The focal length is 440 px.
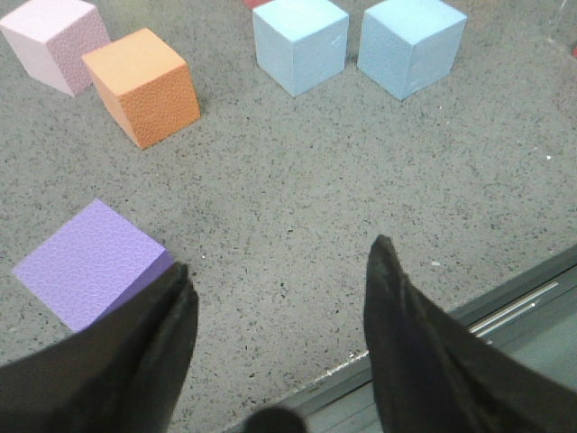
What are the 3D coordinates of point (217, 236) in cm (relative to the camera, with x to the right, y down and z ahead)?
(-5.2, 2.9, 31.8)

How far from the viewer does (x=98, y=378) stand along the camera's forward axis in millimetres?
67

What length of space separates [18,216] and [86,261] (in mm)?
130

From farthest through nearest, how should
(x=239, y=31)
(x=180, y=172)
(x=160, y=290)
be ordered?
(x=239, y=31)
(x=180, y=172)
(x=160, y=290)

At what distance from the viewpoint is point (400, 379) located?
0.307ft

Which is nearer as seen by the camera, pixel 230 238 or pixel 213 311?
pixel 213 311

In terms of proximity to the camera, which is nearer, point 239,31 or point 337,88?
point 337,88

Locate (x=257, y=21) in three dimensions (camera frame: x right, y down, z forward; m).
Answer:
(-0.028, -0.151, 0.384)

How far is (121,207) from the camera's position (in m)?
0.34

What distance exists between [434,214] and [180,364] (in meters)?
0.26

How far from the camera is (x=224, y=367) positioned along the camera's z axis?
0.27 meters

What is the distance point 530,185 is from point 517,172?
0.01 metres

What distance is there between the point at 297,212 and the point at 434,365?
251 mm

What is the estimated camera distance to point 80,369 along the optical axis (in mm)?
68

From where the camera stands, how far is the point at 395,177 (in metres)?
0.34

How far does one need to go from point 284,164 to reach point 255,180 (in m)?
0.03

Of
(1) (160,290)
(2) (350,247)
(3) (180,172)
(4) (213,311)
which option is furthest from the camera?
(3) (180,172)

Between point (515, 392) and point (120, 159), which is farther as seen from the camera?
point (120, 159)

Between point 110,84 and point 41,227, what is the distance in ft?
0.39

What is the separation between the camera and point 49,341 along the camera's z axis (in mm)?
280

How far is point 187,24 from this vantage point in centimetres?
47.1

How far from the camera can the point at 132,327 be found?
0.268ft

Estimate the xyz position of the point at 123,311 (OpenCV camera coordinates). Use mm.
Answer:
(-33, 23, 87)
